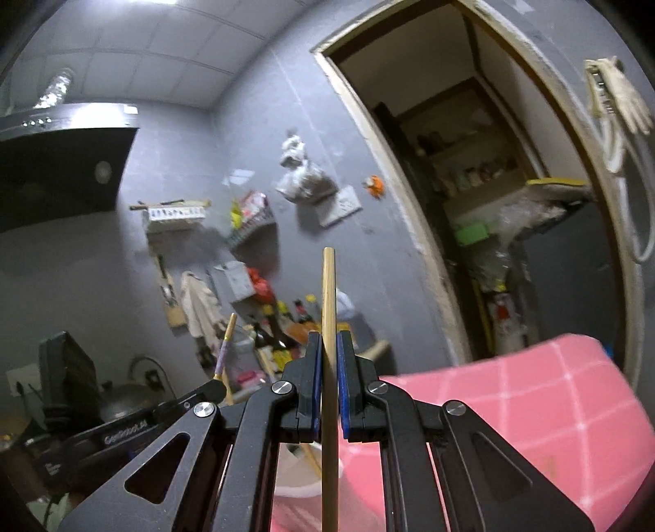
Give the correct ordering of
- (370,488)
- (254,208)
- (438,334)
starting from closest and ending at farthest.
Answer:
1. (370,488)
2. (438,334)
3. (254,208)

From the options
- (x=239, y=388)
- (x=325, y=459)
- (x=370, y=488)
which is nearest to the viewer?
(x=325, y=459)

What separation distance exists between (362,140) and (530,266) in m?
0.851

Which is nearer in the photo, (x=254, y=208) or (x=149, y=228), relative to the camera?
(x=149, y=228)

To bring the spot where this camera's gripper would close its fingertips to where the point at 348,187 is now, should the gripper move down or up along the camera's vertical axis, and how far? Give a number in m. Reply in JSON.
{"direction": "up", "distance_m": 0.335}

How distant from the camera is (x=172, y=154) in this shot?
99.1cm

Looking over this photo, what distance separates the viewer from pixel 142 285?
75.2 centimetres

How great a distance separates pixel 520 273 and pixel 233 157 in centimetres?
160.8

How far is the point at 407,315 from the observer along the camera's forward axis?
80.2 cm

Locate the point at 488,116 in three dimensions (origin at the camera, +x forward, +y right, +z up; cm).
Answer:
(138.3, 129.1, 124.2)

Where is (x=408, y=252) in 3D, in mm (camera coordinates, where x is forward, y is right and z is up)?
(768, 265, 66)

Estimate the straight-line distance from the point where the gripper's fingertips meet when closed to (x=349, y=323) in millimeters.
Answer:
706

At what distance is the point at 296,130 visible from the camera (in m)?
0.919

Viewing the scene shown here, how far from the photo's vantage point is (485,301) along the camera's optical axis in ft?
5.364

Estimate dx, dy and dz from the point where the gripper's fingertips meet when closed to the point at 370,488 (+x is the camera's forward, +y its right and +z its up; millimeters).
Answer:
(94, 55, -229)

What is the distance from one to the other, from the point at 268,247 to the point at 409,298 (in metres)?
0.651

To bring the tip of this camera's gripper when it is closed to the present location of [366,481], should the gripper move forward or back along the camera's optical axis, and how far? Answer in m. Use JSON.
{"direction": "forward", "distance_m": 0.108}

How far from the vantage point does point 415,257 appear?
2.495 ft

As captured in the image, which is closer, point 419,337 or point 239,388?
point 419,337

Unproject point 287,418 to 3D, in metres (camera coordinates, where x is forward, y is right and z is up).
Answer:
(0.068, -0.012, -0.045)

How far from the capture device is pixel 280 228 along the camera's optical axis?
1053mm

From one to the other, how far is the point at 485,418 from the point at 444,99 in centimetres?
225.4

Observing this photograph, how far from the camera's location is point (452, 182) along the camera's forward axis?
172.4cm

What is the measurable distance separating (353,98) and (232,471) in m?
1.008

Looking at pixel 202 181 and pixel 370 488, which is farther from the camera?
pixel 202 181

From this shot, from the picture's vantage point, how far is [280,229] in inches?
41.48

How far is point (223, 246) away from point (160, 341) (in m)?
0.528
